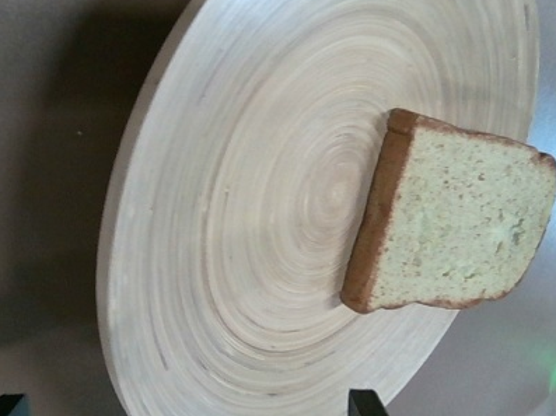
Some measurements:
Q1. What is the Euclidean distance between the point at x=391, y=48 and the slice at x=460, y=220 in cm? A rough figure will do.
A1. The estimated distance from the slice at x=460, y=220 to the point at x=391, y=48 is 12 cm.

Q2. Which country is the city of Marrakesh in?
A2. Morocco

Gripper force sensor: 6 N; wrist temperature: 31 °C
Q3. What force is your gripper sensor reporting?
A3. The gripper force sensor reads 6 N.

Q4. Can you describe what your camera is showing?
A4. A slice of bread with a brown crust rests on a large, round, pale plate or board with a ringed pattern.

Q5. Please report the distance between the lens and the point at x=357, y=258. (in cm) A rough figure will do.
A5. Looking through the camera, the point at x=357, y=258 is about 32 cm away.

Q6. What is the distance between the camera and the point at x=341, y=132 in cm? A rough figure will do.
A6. The photo places the point at x=341, y=132 at a depth of 28 cm.

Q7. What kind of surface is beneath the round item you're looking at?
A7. A plain greyish surface

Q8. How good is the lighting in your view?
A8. It's uneven, with dark shadow on the left and a brighter, washed-out area on the right.

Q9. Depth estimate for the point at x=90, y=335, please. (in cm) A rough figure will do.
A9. The point at x=90, y=335 is at a depth of 23 cm.

